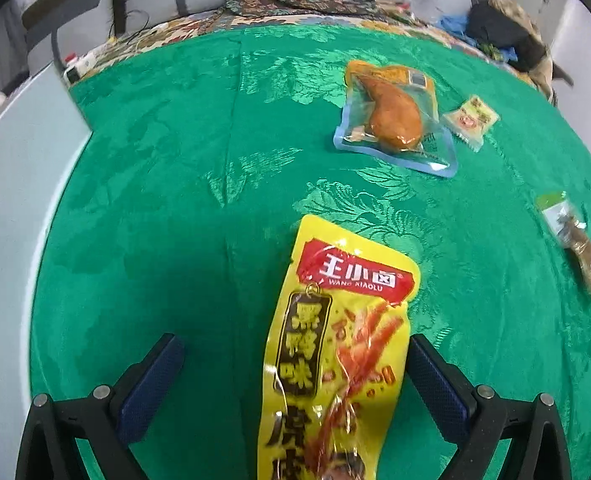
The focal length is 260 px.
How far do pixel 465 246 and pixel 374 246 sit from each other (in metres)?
0.066

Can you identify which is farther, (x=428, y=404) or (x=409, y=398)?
(x=409, y=398)

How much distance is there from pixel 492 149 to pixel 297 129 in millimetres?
184

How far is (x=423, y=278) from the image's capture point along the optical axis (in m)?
0.124

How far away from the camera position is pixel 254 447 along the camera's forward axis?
0.087 meters

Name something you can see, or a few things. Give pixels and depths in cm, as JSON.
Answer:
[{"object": "green brocade bedspread", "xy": [187, 191], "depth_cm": 14.9}, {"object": "browned drumstick", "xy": [394, 115], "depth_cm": 16.1}, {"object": "small pale yellow sachet", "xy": [470, 118], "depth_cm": 17.7}]

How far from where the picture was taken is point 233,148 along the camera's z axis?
16.6cm

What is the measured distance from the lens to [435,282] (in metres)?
0.123

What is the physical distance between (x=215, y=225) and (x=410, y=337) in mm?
115

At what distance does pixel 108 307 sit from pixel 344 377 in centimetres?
12.9

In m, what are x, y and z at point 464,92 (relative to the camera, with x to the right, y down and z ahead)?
(0.209, -0.189, 0.232)

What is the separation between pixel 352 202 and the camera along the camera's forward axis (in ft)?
0.477

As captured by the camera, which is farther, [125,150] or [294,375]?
[125,150]

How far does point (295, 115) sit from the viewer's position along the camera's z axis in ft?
0.599

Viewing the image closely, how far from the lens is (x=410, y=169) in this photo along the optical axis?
15.9 cm

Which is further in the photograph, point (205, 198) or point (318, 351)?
point (205, 198)

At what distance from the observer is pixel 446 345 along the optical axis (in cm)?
10.8

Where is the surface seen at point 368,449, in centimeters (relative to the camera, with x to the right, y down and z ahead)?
(3.3, 9.0, 8.2)
